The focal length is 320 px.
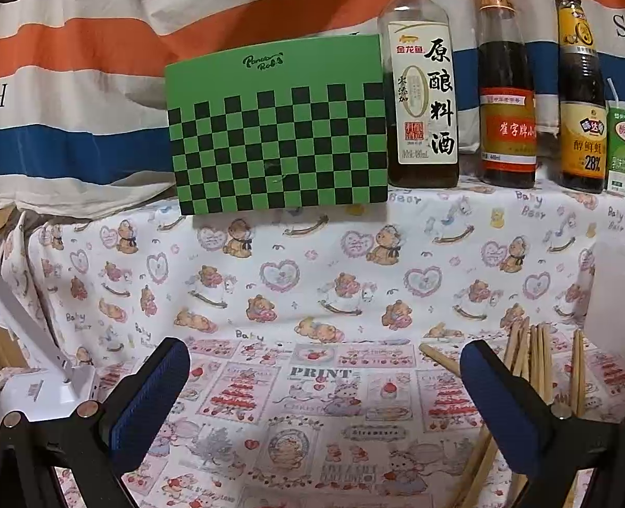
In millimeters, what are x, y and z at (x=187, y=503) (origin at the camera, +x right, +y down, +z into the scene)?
(-79, 154, 142)

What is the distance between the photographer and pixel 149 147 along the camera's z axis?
30.1 centimetres

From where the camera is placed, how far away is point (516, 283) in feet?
0.89

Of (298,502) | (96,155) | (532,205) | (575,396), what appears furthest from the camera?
(96,155)

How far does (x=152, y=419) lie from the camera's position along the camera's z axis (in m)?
0.08

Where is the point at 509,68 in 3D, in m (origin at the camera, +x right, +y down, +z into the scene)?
(0.192, -0.182, 0.229)

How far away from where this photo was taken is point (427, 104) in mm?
251

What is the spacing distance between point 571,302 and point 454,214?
0.641 ft

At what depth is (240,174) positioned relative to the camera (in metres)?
0.24

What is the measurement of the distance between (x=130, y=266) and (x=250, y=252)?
14.4 cm

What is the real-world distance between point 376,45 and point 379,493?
297 mm

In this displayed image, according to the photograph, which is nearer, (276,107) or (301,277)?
(276,107)

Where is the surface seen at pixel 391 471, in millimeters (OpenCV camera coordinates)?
(48, 137, 162)

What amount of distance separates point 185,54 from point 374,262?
0.29 m

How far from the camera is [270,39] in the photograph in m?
0.30

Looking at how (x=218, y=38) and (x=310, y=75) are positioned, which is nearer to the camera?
(x=310, y=75)

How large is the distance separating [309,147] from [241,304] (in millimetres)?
163

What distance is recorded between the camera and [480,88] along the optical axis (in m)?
0.26

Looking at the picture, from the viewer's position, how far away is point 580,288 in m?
0.27

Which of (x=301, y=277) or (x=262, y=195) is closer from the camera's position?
(x=262, y=195)

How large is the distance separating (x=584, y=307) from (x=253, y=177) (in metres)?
0.39

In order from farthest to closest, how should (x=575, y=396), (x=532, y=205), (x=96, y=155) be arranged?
(x=96, y=155), (x=532, y=205), (x=575, y=396)

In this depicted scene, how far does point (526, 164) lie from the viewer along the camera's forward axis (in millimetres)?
257
